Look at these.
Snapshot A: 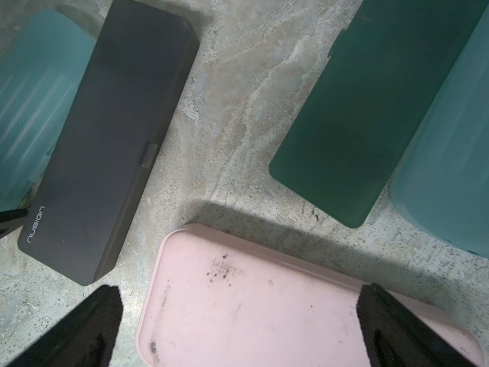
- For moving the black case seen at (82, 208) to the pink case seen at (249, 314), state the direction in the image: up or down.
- Down.
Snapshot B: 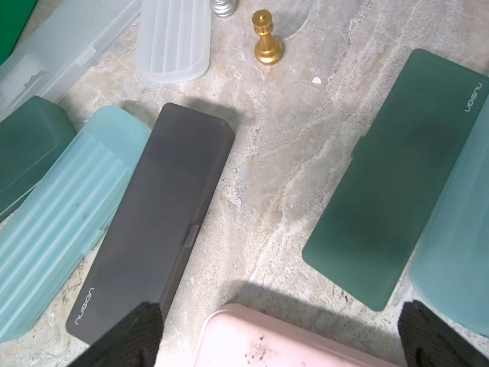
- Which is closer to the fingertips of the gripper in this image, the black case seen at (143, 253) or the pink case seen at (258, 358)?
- The pink case.
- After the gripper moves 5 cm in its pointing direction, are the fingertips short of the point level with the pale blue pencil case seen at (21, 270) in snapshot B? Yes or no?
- Yes.
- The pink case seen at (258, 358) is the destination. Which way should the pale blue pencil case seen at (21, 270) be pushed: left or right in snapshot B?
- Right.
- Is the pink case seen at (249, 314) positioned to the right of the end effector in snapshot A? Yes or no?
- Yes.
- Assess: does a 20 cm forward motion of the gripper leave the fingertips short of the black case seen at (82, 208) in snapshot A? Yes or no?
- No.
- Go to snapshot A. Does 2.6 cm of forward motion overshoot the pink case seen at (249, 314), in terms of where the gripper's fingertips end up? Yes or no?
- No.
